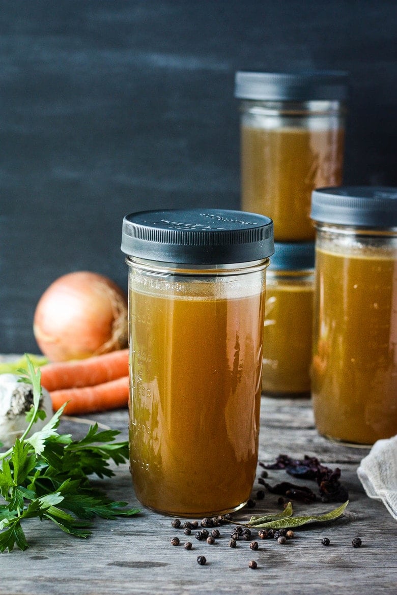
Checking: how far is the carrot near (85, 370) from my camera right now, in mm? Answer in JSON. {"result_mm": 880}
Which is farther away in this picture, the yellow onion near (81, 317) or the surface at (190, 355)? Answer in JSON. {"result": "yellow onion near (81, 317)"}
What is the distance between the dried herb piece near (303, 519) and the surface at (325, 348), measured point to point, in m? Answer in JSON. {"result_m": 0.145}
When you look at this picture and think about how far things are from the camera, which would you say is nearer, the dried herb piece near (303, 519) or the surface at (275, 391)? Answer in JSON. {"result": "dried herb piece near (303, 519)"}
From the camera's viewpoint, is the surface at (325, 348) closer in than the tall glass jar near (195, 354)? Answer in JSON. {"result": false}
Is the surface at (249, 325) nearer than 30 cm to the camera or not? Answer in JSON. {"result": false}
